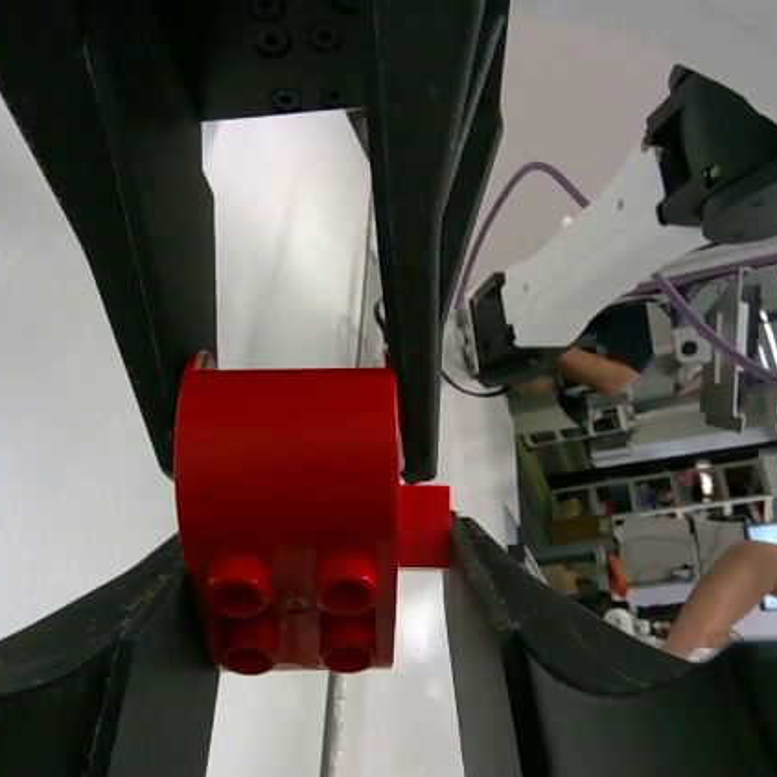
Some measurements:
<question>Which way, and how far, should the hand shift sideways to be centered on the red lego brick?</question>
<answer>left 0.5 centimeters</answer>
